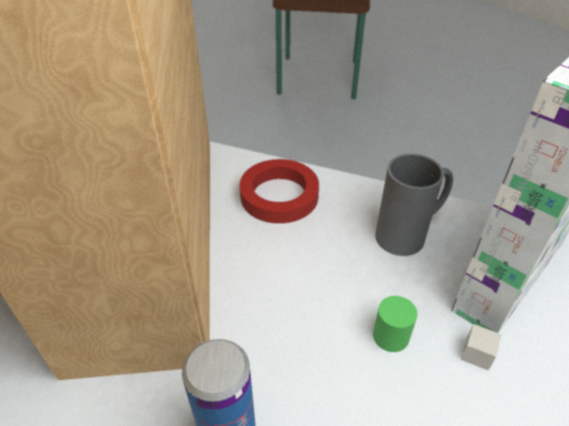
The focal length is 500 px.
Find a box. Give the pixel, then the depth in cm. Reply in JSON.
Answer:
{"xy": [548, 177], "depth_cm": 41.7}

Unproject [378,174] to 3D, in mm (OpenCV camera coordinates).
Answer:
(397, -161, 2133)

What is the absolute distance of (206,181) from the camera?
68.0 cm

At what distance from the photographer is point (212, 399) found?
370 mm

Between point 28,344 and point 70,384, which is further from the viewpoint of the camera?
point 28,344

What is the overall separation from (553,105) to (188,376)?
0.345 m

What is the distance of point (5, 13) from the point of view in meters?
0.267

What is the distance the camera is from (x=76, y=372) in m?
0.514

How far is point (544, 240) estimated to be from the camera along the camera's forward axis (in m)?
0.450

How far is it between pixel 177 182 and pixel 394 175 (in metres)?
0.324

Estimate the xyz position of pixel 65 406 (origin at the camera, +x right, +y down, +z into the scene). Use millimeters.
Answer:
(-220, 194, 501)

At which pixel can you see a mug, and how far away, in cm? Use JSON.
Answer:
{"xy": [410, 202], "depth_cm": 58.3}

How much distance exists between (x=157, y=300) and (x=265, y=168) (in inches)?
13.26

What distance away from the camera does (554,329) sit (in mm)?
566

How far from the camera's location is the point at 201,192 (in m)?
0.590

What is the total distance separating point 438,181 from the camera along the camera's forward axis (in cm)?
57.6

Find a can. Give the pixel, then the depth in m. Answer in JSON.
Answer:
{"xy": [221, 399], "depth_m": 0.371}

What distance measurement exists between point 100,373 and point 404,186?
1.265ft

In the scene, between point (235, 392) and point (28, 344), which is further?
point (28, 344)
